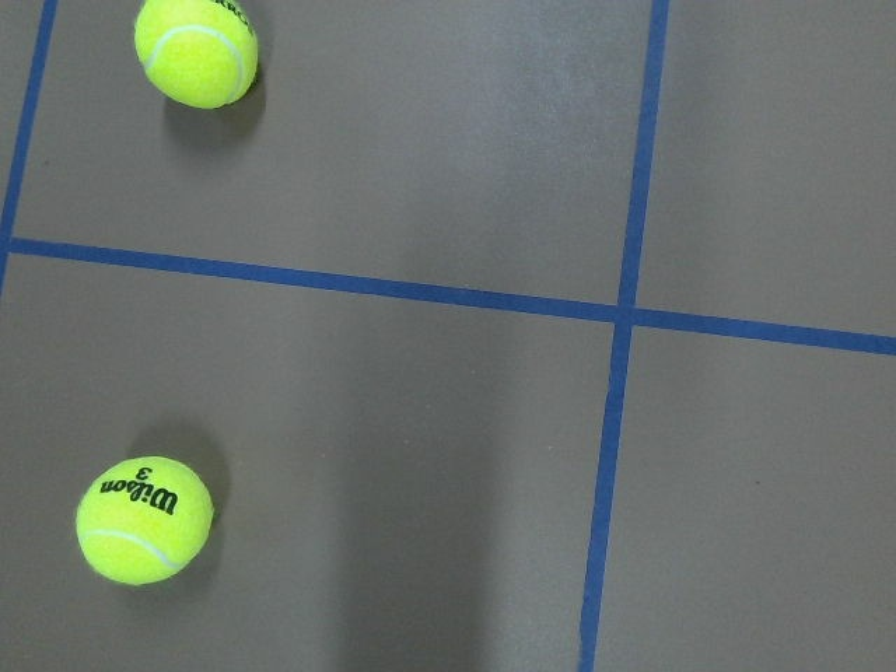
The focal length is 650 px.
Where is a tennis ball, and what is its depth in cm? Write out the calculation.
Position in the image: (144, 514)
Edges: (100, 476), (187, 563)
Span in pixels = √((187 − 100)² + (563 − 476)²) = 123 px
Real span ≈ 6.7 cm
Distance = focal length × real span ÷ span in pixels = 650 × 6.7 ÷ 123 = 35.4 cm
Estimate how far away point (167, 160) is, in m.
0.417
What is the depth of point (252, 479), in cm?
39.4
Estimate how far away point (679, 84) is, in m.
0.384
